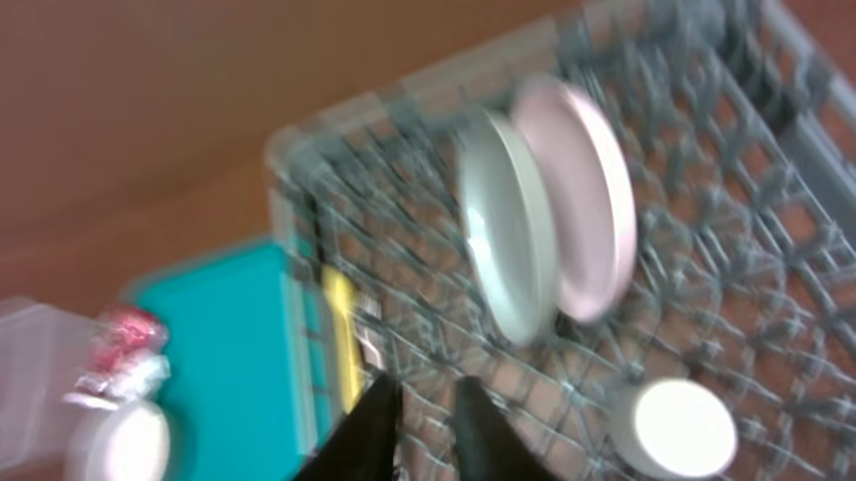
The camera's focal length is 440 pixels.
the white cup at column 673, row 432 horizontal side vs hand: Right.
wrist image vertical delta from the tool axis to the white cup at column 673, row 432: Down: 150 millimetres.
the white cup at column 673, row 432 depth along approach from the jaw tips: 123 millimetres.
